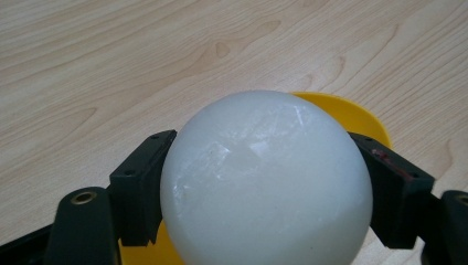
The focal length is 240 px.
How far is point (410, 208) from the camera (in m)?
0.07
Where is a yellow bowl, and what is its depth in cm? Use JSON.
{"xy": [358, 120], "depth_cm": 11.8}
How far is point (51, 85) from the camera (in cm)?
17.8
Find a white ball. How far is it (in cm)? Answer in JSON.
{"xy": [267, 189], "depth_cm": 6.7}
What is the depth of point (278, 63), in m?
0.19
